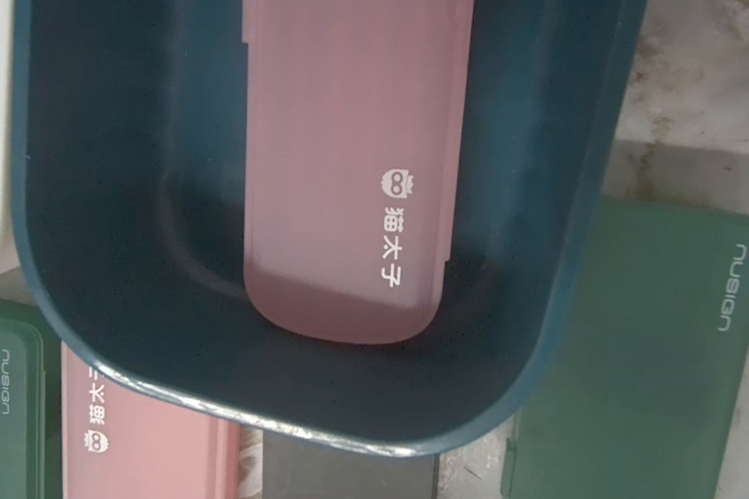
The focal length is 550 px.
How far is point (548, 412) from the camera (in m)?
0.198
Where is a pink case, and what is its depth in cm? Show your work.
Pixel: (361, 57)
Edges: (245, 41), (469, 54)
Span in pixels = √((469 − 245)² + (54 − 41)²) = 224 px
True span ≈ 7.5 cm
Depth = focal length × true span / span in pixels = 550 × 7.5 / 224 = 18.4 cm
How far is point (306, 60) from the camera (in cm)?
18.4
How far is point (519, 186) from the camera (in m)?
0.197
